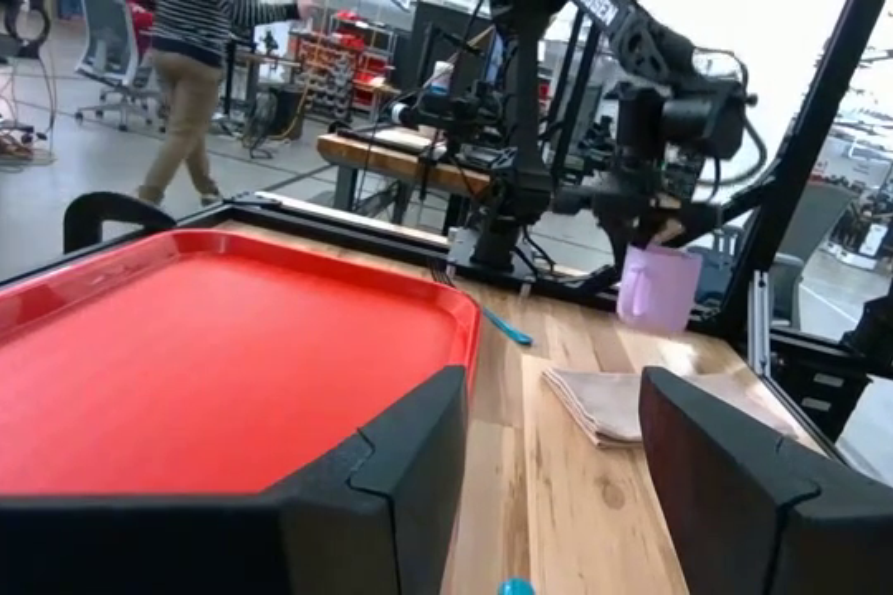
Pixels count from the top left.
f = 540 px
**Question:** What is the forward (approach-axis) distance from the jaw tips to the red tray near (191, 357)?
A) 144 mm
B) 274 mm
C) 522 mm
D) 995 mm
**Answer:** B

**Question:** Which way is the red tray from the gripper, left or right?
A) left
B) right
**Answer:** A

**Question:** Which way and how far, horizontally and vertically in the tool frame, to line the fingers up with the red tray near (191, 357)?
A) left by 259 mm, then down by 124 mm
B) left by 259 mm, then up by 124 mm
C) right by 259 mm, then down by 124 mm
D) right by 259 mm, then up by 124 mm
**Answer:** A

